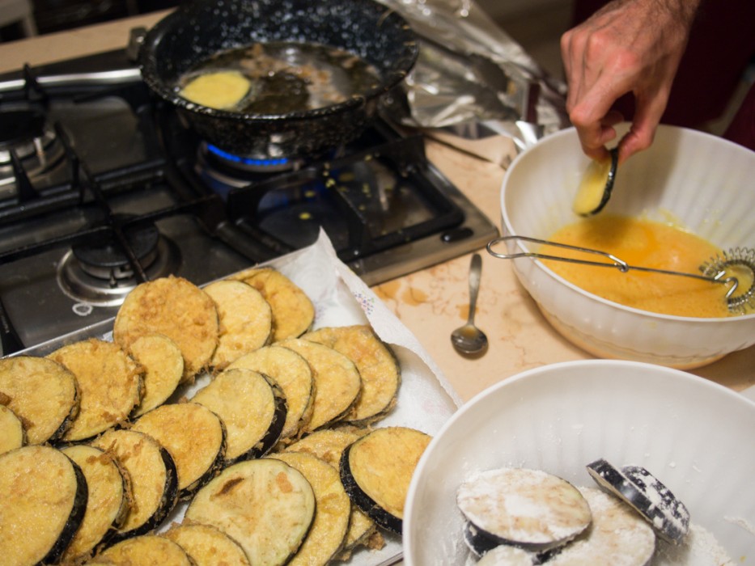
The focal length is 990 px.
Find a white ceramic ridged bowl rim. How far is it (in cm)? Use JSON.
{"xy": [661, 151], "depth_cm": 92.2}
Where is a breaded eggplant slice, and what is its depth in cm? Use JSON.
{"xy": [524, 508], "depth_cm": 66.4}
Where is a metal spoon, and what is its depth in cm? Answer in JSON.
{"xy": [469, 330], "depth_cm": 85.5}
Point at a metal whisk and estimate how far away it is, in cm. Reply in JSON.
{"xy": [706, 269], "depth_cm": 86.1}
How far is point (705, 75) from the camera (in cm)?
129.0
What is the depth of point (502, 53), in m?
1.199
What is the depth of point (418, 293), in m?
0.900
